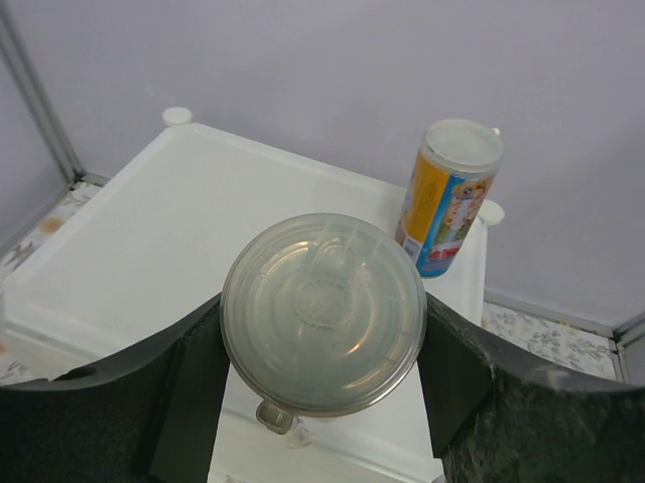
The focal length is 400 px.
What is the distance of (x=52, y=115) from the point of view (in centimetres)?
73.9

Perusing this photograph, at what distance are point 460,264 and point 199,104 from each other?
48.5cm

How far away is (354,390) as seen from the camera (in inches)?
4.41

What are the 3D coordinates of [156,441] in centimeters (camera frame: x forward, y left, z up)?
(7.6, 3.3, -3.8)

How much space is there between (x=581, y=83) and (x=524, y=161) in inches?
4.85

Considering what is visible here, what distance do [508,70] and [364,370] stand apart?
496 mm

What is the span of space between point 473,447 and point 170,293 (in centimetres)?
31.1

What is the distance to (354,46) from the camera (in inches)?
20.06

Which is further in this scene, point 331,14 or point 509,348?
point 331,14

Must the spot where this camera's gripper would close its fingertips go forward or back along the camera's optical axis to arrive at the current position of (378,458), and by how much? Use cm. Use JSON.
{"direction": "forward", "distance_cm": 13.2}

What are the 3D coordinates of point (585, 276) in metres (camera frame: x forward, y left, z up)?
(0.698, -0.463, -0.054)

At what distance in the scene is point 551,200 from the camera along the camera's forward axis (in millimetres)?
604

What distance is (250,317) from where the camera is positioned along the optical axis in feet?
0.40

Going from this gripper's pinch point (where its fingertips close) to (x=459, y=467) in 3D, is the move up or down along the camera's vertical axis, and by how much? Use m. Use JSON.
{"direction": "down", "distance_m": 0.033}

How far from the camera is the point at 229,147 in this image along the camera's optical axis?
0.48 meters

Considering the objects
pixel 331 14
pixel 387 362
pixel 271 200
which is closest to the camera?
pixel 387 362

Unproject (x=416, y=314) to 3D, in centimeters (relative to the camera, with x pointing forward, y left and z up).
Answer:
(12.1, -2.8, -2.1)

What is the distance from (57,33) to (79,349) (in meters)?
0.56

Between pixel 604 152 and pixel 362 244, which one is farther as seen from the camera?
pixel 604 152

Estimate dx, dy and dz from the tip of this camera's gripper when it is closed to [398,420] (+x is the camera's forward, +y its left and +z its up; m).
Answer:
(0.151, -0.056, -0.115)

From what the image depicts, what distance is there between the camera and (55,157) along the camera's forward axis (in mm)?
797

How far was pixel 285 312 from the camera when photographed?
12.0 cm

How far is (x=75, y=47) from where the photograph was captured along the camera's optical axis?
0.62 metres

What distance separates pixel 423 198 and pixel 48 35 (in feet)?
2.17

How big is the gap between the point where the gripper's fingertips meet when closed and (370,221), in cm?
29.3

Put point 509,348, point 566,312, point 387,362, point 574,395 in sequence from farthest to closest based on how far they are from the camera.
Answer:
point 566,312
point 387,362
point 509,348
point 574,395

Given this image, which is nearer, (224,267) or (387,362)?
(387,362)
